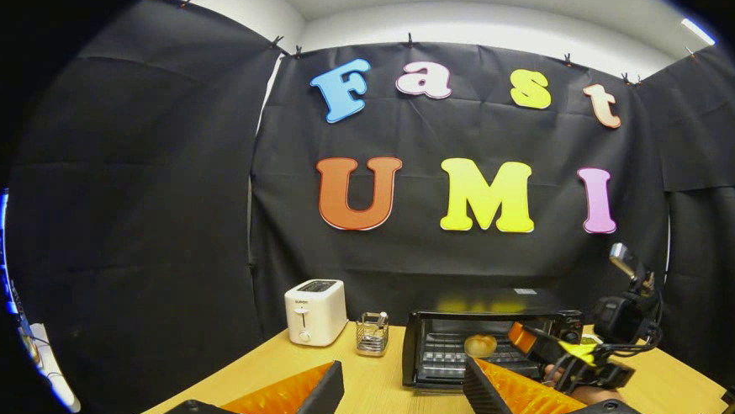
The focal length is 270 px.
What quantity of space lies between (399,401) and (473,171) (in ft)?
2.648

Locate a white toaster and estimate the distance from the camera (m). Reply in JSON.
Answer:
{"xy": [314, 310], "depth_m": 0.572}

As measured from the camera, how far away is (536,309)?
1.188 feet

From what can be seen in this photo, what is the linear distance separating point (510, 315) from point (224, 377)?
551 millimetres

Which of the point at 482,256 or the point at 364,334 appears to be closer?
the point at 364,334

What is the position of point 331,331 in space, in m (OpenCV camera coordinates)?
(-0.097, 0.338, 0.586)

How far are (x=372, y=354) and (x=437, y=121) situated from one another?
0.879m

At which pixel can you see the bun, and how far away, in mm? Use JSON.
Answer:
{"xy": [480, 345], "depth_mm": 407}

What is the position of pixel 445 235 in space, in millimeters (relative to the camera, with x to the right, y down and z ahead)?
(253, 101, 843)

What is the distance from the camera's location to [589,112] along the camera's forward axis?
795 millimetres

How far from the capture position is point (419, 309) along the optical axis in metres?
0.402

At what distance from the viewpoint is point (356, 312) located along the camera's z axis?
85.6 centimetres

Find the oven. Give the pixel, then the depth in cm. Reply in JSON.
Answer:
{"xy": [489, 306], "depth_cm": 40.0}

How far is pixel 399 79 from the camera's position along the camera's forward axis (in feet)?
3.272

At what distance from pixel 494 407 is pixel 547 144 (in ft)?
3.457

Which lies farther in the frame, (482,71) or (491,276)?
(482,71)

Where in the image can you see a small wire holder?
(372, 333)

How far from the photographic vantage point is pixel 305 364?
468mm

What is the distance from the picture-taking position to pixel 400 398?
346 millimetres

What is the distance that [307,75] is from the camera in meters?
1.076

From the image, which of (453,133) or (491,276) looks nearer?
(491,276)
